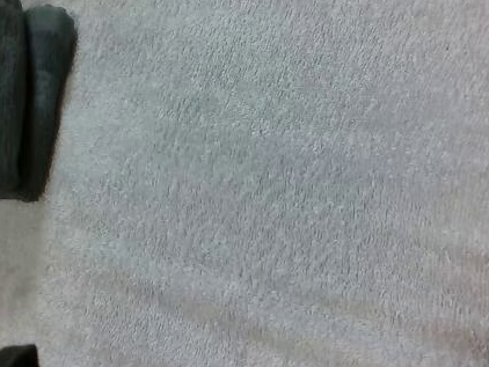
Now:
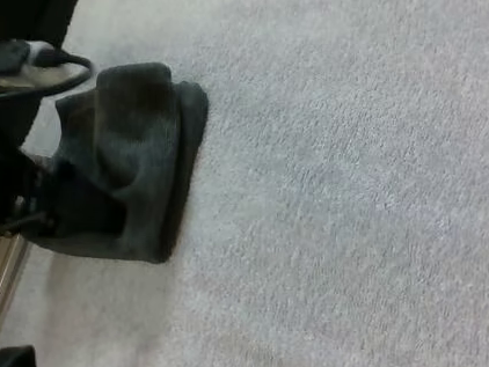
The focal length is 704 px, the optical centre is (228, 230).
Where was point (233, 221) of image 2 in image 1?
[109, 155]
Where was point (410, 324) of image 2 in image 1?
[286, 249]
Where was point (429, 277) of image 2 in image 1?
[303, 201]
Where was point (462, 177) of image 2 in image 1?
[333, 100]
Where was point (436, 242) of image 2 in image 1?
[309, 166]
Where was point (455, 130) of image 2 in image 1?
[326, 53]
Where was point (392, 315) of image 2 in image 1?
[269, 241]
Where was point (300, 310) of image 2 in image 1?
[180, 242]
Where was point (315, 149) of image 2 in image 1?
[191, 77]
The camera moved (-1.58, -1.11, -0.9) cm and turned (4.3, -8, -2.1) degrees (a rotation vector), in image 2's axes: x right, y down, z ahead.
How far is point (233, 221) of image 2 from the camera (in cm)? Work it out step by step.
Match in image 1: (109, 155)
Lens distortion: small
With the camera's turn undone = (109, 155) rotated by (-4.3, 8, 2.1) degrees = (211, 206)
Parallax in x = 211 - 233 = -22 px
Pixels from centre = 211 - 228 = -17 px
Depth = (focal length × move right - pixels from centre × move ahead) / parallax = (704 × (-1.58) - (-17) × (-0.9)) / (-22) = (-1112.32 - 15.3) / (-22) = -1127.62 / (-22) = 51.3 cm
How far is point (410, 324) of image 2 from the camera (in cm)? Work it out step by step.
Match in image 1: (286, 249)
Lens distortion: small
With the camera's turn undone = (286, 249) rotated by (-4.3, 8, 2.1) degrees = (386, 307)
Parallax in x = 386 - 410 = -24 px
Pixels from centre = 386 - 228 = 158 px
Depth = (focal length × move right - pixels from centre × move ahead) / parallax = (704 × (-1.58) - 158 × (-0.9)) / (-24) = (-1112.32 - (-142.2)) / (-24) = -970.12 / (-24) = 40.4 cm
